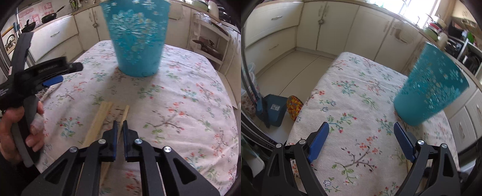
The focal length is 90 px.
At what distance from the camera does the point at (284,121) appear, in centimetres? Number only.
43.0
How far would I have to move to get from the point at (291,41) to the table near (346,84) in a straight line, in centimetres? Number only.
124.9
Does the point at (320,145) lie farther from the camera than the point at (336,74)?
No
